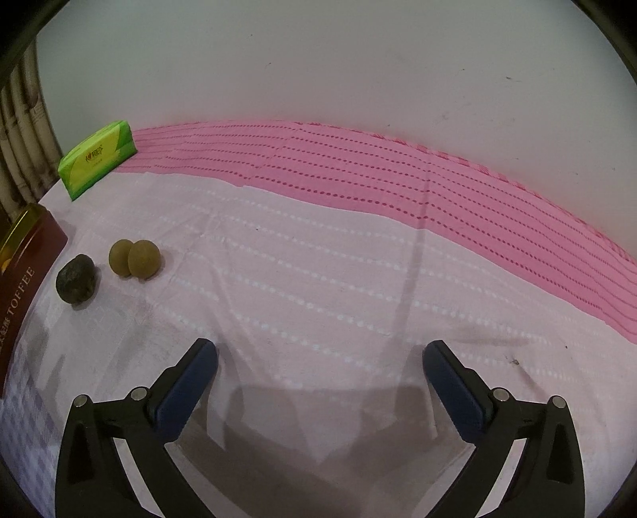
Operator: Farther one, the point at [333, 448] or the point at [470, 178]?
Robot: The point at [470, 178], I'd say.
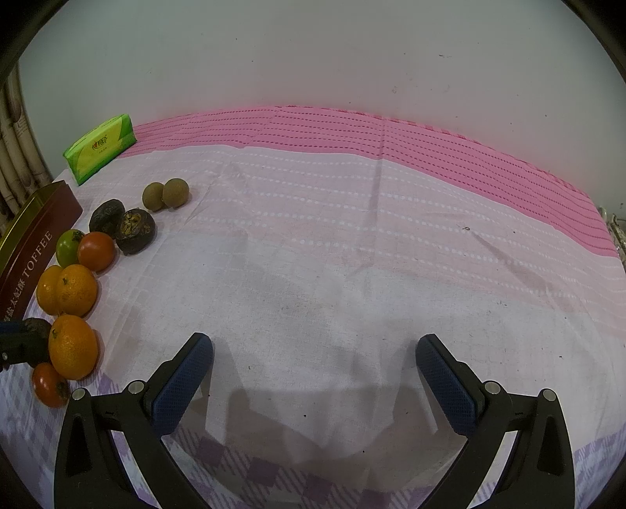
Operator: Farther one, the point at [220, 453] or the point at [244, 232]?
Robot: The point at [244, 232], I'd say.
